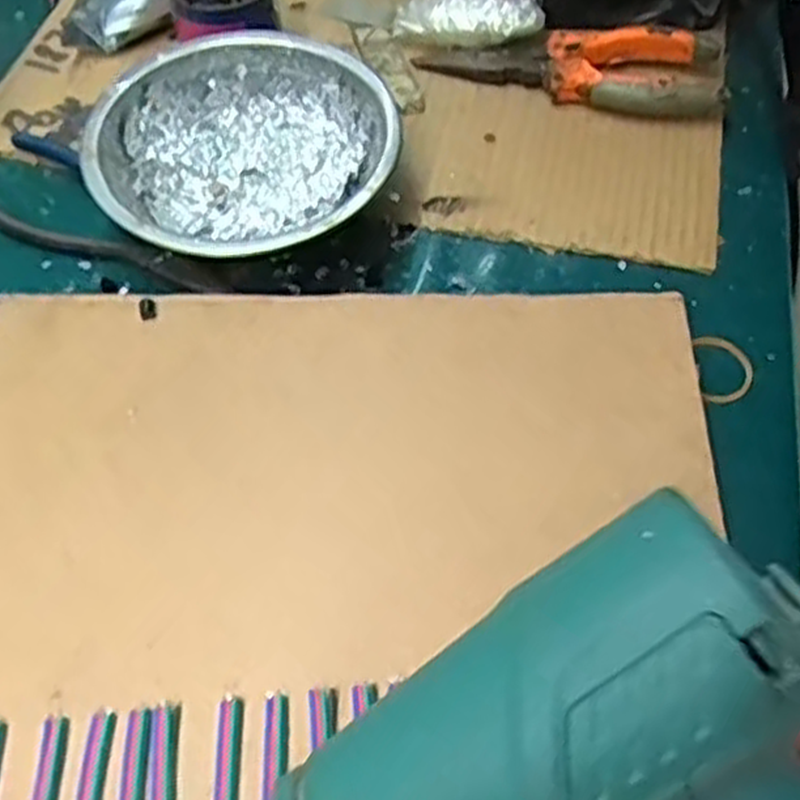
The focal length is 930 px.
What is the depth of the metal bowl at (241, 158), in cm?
40.0
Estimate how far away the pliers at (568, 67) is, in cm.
46.9
